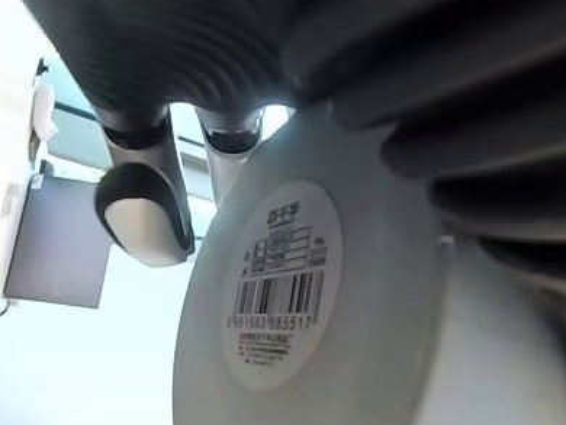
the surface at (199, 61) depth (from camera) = 3.3in
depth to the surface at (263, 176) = 4.2in
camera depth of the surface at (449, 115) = 2.4in
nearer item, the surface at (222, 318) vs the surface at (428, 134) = the surface at (428, 134)
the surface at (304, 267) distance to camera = 3.3in
